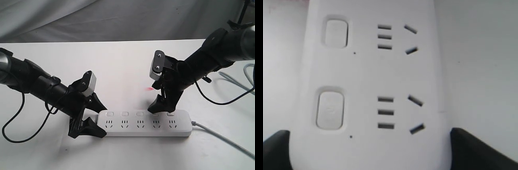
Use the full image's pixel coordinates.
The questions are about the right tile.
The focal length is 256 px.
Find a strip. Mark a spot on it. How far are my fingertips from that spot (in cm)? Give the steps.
Where the fingertips would meet: pixel (371, 158), depth ≈ 12.0 cm
Strip: pixel (368, 154), depth ≈ 9.9 cm
Ahead = object depth - fingertip depth = 9.9 - 12.0 = -2.1 cm
Right of the fingertips ≈ -0.1 cm
Down from the fingertips ≈ -0.7 cm
Distance = √(ahead² + right² + down²) = √((-2.1)² + (-0.1)² + (-0.7)²) = 2.2 cm
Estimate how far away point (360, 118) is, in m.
0.105
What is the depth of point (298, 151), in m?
0.097
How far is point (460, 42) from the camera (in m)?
0.176
